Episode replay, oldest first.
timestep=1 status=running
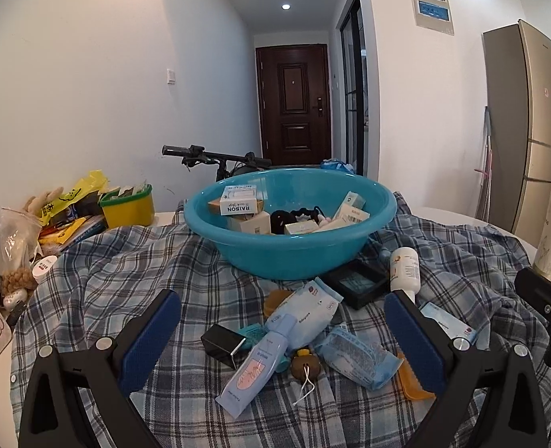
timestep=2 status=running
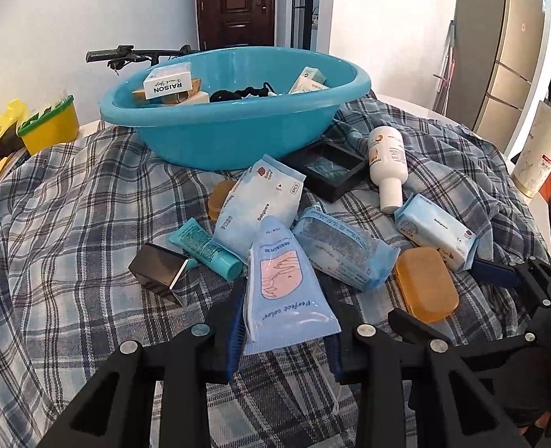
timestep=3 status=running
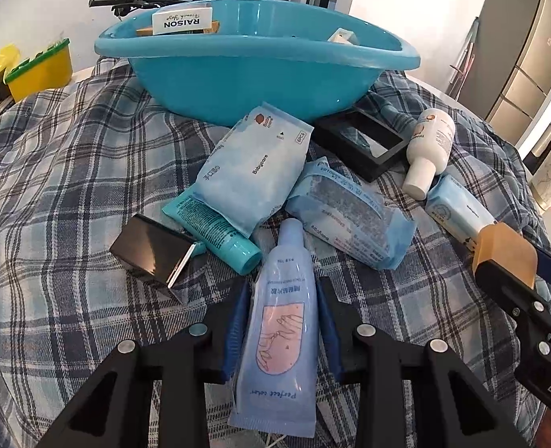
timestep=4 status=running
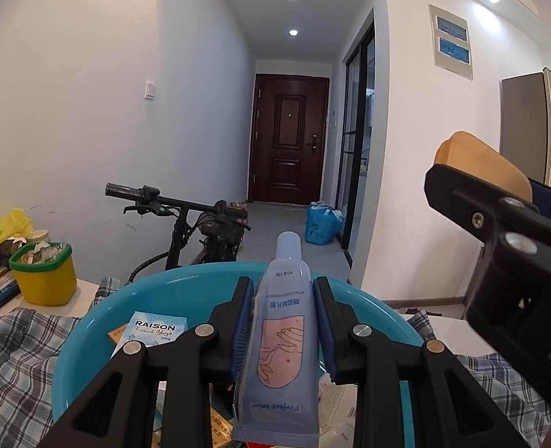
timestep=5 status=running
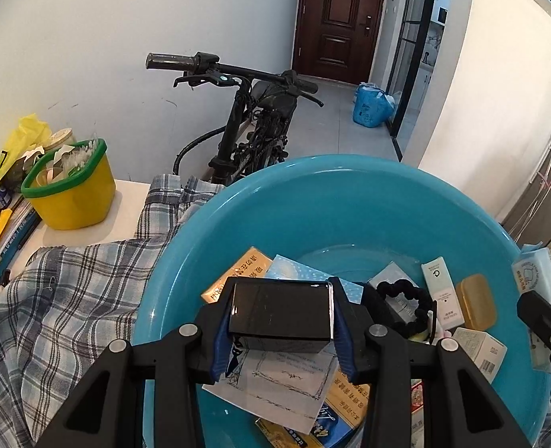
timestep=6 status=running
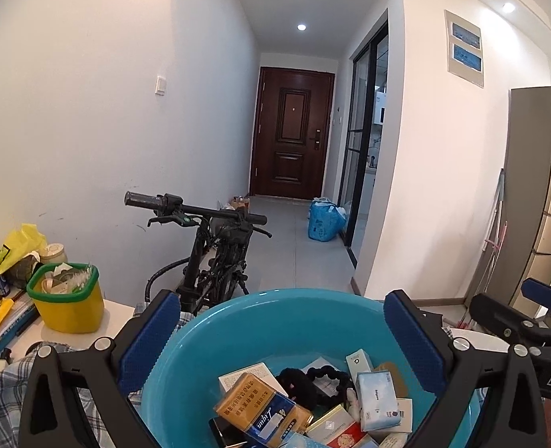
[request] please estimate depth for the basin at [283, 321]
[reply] 12.7 inches.
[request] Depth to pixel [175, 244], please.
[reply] 57.7 inches.
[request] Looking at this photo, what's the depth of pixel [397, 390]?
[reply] 9.2 inches.
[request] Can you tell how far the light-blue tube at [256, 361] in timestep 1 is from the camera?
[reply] 7.8 inches.
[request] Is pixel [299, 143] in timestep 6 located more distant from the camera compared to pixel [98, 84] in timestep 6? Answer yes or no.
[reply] Yes.
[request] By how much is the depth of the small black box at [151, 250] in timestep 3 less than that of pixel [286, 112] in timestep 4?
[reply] 140.0 inches.
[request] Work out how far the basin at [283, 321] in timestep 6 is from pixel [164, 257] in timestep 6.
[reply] 47.0 inches.
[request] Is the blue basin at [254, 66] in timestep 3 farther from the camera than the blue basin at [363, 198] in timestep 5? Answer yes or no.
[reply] No.
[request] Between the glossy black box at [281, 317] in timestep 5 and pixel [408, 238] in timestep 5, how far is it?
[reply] 8.3 inches.
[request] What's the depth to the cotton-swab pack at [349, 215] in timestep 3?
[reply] 5.3 inches.
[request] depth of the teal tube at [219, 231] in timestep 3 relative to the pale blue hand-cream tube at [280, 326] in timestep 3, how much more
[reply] 1.8 inches.
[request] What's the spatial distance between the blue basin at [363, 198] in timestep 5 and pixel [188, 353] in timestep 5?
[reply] 8.5 inches.
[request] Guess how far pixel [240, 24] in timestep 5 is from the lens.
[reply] 48.3 inches.
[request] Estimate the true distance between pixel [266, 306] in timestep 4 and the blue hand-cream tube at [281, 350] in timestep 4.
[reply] 0.9 inches.
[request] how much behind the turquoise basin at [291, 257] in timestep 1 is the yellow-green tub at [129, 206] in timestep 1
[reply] 8.5 inches.
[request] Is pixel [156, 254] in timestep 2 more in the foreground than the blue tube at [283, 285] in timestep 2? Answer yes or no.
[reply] No.
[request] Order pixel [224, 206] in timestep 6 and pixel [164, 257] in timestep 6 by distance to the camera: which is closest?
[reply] Pixel [164, 257] in timestep 6.
